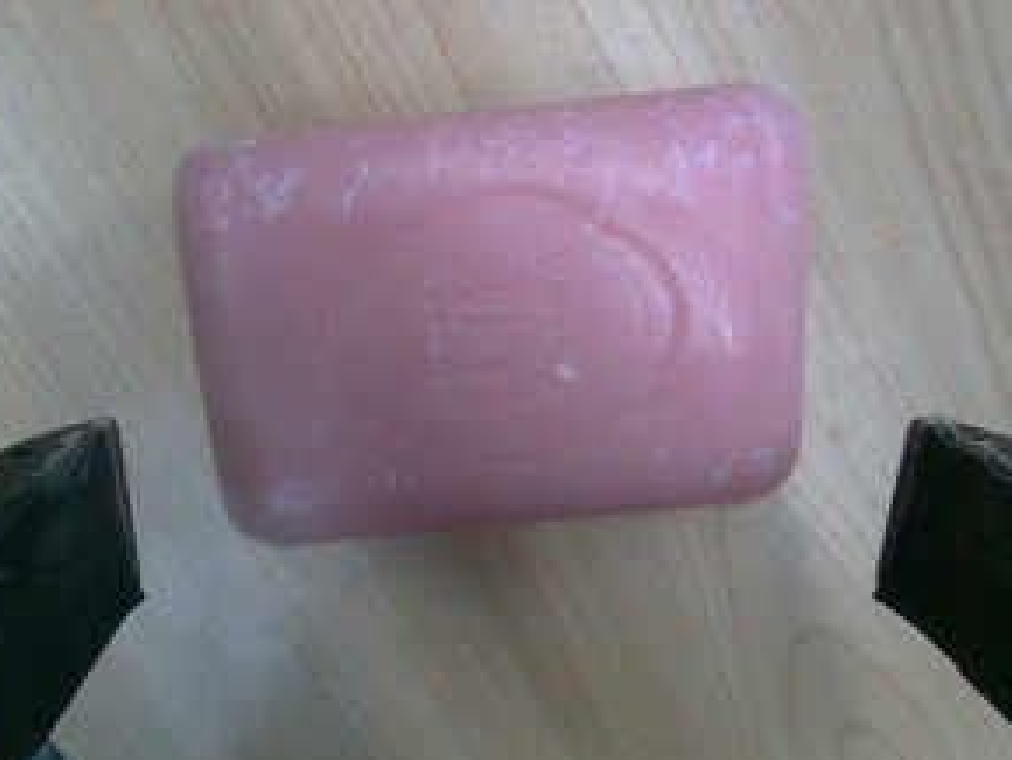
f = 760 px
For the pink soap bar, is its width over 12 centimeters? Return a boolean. false
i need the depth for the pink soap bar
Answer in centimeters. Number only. 9.1
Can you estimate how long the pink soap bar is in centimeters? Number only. 7.4
